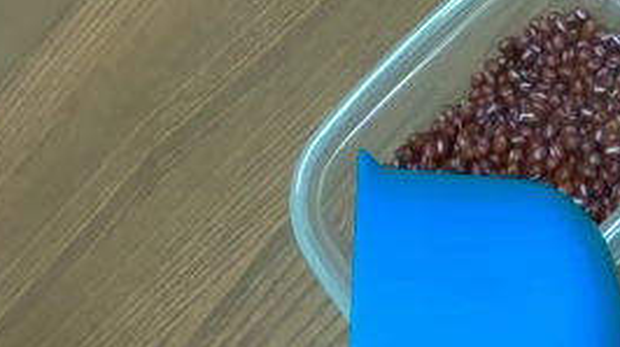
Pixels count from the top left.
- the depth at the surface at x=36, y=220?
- Somewhere near 0.488 metres.
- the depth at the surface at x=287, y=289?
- Somewhere near 0.376 metres.
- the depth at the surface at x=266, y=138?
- Somewhere near 0.413 metres.
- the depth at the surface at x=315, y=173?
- Somewhere near 0.304 metres.
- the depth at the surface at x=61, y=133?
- Somewhere near 0.501 metres.
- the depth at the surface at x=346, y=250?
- Somewhere near 0.299 metres.
